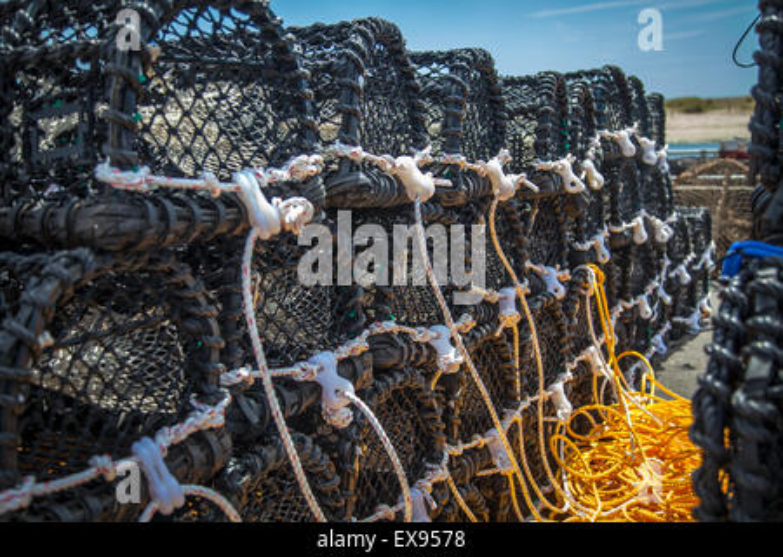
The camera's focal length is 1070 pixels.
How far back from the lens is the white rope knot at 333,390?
Approximately 1.87m
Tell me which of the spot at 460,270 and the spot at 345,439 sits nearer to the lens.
The spot at 345,439
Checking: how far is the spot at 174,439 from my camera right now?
Approximately 1.63m
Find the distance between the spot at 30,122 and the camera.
Approximately 1.72m
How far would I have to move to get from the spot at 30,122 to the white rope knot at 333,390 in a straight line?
Approximately 0.68m
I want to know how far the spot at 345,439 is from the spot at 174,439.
Approximately 0.40m
